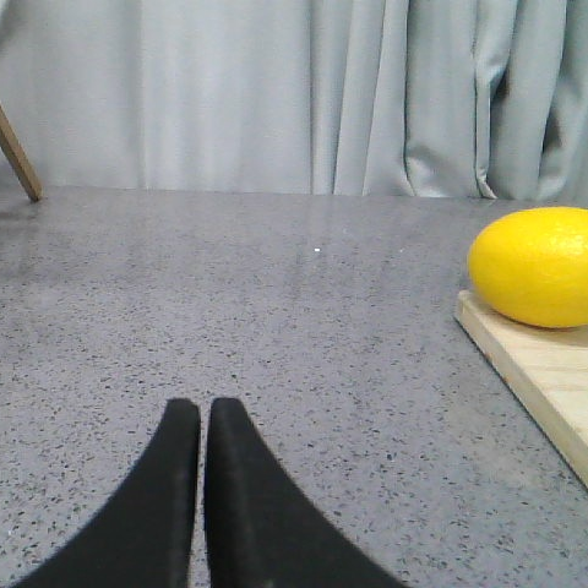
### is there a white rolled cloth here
no

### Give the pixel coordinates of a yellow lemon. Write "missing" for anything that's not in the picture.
x=534, y=265

